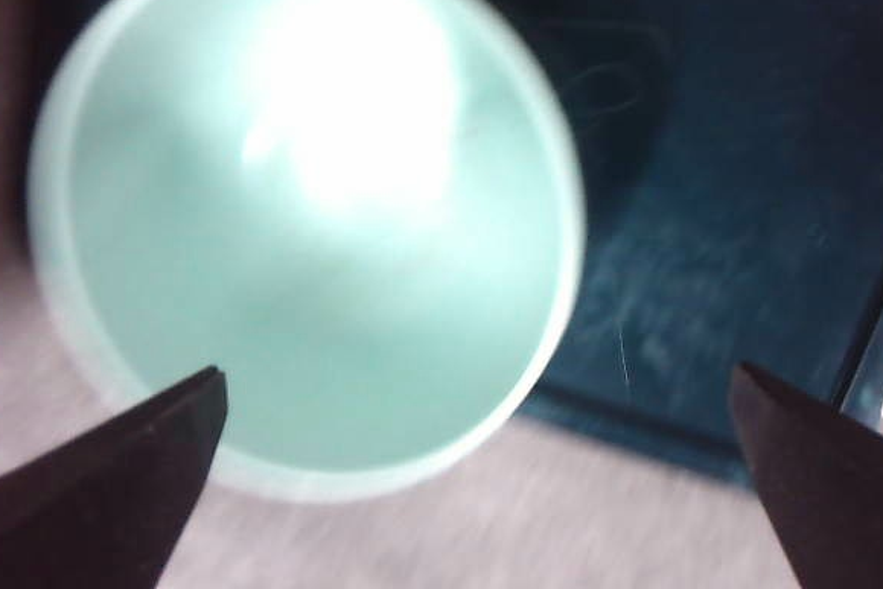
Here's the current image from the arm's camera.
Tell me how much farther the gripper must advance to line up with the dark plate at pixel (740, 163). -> 7.3cm.
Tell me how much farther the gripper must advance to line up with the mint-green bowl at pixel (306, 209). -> 9.0cm.
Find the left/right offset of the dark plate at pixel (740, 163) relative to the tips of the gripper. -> Right 6.9cm.
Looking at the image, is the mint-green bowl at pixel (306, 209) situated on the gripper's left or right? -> Left.
